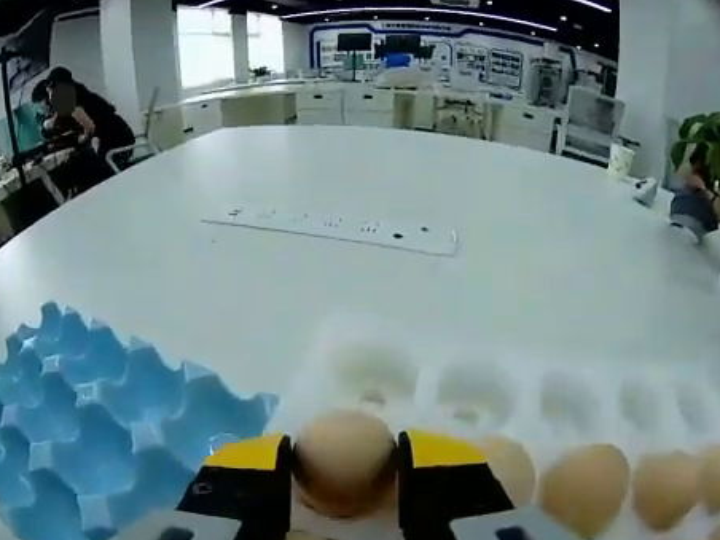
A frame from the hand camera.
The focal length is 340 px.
Q1. Point 478,457 or point 209,343, which one's closer?
A1. Point 478,457 is closer to the camera.

Q2. Point 461,10 or point 389,59, which one's closer?
A2. Point 389,59 is closer to the camera.

Q3. Point 543,137 or point 510,215, which one's closer?
A3. Point 510,215 is closer to the camera.

Q4. Give me the range from the camera to point 615,265.
A4. 31.3 centimetres from the camera.

Q5. How much is the distance from point 478,457 to point 461,10?
A5. Somewhere around 730.0 centimetres.

